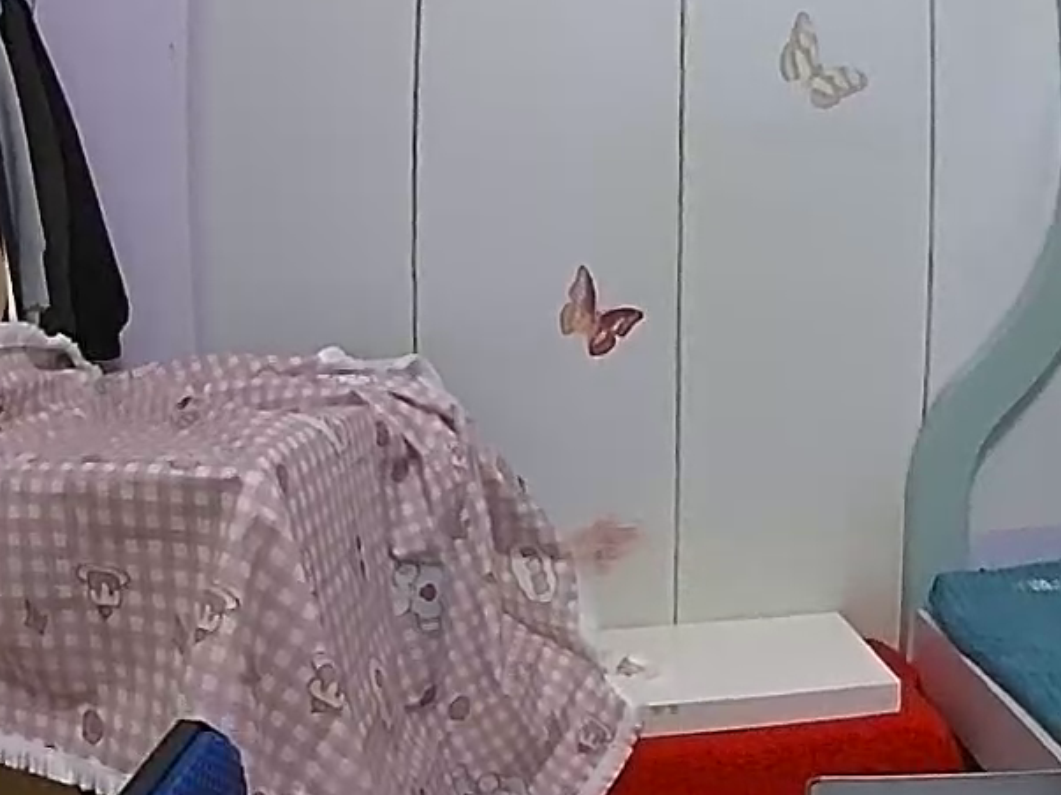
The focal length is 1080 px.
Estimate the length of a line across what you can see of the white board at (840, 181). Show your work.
Actual span ~ 38.6 cm
Edge pixels: (685, 179), (928, 183)
Span in pixels = sqrt((928 - 685)**2 + (183 - 179)**2) = 243 px
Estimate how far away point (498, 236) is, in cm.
157.9
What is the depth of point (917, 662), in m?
1.696
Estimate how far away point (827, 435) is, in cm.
170.2
